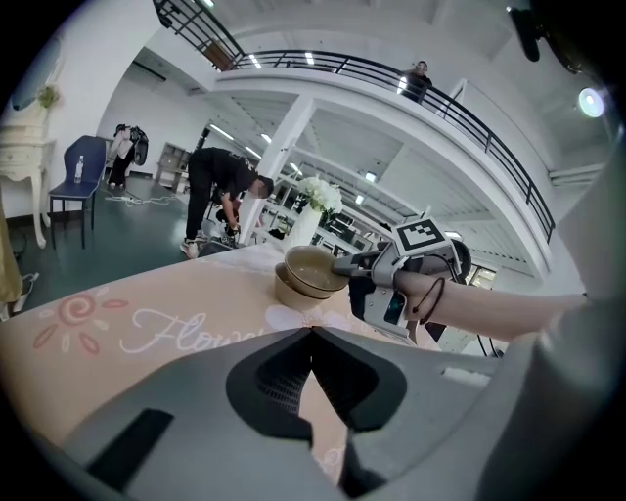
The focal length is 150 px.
In this picture, how far from the camera is the spot at pixel (404, 153) (m)? about 1.82 meters
Find the distance between the spot at pixel (342, 312) and the camera. I need it in m. about 0.33 meters
Give me the range from the camera to the spot at pixel (401, 183). I need it in m. about 3.01 meters
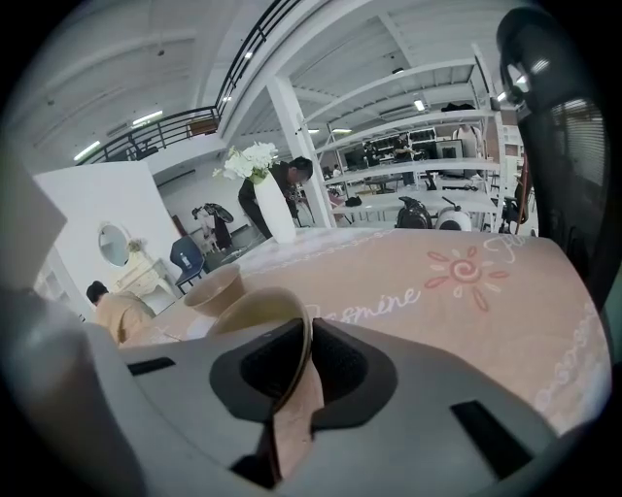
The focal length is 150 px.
In this picture, how far from the camera is the spot at pixel (230, 302) (m)? about 0.21 meters
Find the distance between the spot at pixel (286, 308) and the camera. I need it in m. about 0.12 meters
Give me the range from the camera to the spot at pixel (434, 335). I need it in m. about 0.09 meters
